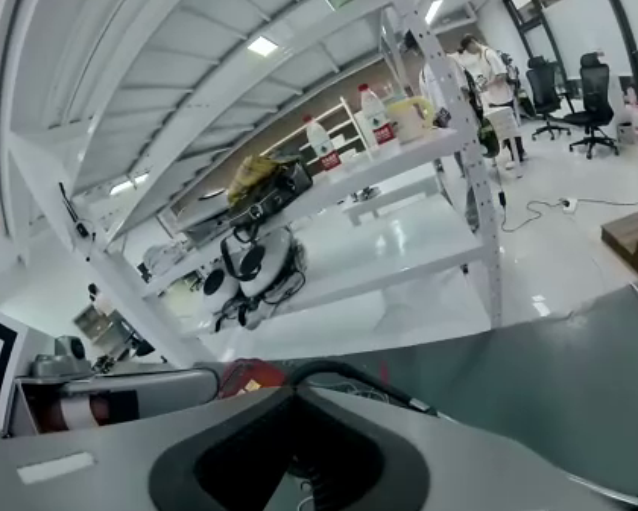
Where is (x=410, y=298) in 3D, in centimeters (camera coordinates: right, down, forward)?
(55.1, 25.2, 131.8)

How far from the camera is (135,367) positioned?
2.28 metres

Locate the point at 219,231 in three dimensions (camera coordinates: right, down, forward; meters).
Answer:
(-0.563, -0.140, 1.226)

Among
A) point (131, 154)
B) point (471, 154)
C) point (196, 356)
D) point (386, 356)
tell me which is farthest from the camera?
point (196, 356)

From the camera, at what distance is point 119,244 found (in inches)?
51.42

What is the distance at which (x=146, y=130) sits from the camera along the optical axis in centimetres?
113.5

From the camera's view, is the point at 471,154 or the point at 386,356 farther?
the point at 386,356

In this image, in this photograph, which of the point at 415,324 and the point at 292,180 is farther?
the point at 415,324

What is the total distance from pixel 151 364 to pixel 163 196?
214.9 centimetres

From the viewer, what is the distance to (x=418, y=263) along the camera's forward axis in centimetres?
78.6

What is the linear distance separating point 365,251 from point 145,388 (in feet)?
3.32

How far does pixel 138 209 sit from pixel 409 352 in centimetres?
153.0

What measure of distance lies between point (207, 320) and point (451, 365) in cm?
129.8

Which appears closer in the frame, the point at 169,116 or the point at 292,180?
the point at 292,180

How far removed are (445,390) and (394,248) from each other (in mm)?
581

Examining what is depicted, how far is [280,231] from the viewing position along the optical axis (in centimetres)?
121.5

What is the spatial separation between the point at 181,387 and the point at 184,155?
3.486 feet

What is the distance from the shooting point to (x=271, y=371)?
0.62 metres

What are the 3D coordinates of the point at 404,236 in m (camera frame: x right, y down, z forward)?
(0.378, -0.086, 0.990)

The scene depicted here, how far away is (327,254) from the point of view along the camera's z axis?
4.096ft

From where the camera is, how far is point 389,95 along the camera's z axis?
69.5cm

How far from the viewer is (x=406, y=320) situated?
120.3 centimetres

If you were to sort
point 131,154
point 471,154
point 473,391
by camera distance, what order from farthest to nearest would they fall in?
point 131,154 → point 473,391 → point 471,154
